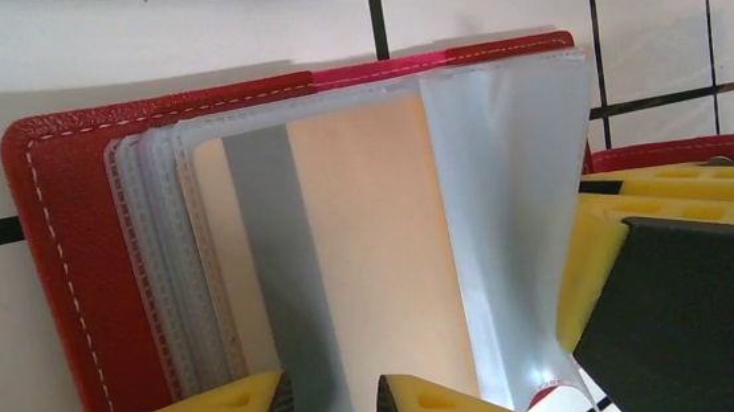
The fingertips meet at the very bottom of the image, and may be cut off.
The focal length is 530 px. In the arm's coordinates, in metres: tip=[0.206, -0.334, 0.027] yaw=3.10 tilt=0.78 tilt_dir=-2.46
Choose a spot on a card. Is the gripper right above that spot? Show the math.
Card: pixel (355, 257)
Where the gripper would land: (313, 388)
Offset right in the image ≈ 0.009 m
Offset up in the image ≈ 0.024 m
Image right, in the arm's axes = (cos(yaw), sin(yaw)) = (cos(3.10), sin(3.10)) = (-0.999, 0.042)
Image up, in the arm's axes = (-sin(yaw), cos(yaw)) = (-0.042, -0.999)
Move = offset right * image right + offset up * image up = 0.009 * (-0.999, 0.042) + 0.024 * (-0.042, -0.999) = (-0.010, -0.024) m
Target = tip + move = (0.206, -0.334) + (-0.010, -0.024) = (0.196, -0.358) m
Distance to move = sqrt((-0.010)^2 + (-0.024)^2) = 0.026 m
Lined up (within 0.02 m)? 0.026 >= 0.02, so no
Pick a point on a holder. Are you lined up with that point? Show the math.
Holder: pixel (58, 244)
Where the gripper would land: (313, 388)
Offset right in the image ≈ -0.042 m
Offset up in the image ≈ 0.028 m
Image right, in the arm's axes = (cos(yaw), sin(yaw)) = (cos(3.10), sin(3.10)) = (-0.999, 0.042)
Image up, in the arm's axes = (-sin(yaw), cos(yaw)) = (-0.042, -0.999)
Move = offset right * image right + offset up * image up = -0.042 * (-0.999, 0.042) + 0.028 * (-0.042, -0.999) = (0.041, -0.030) m
Target = tip + move = (0.206, -0.334) + (0.041, -0.030) = (0.247, -0.364) m
Distance to move = sqrt(0.041^2 + (-0.030)^2) = 0.051 m
Lined up (within 0.02 m)? 0.051 >= 0.02, so no
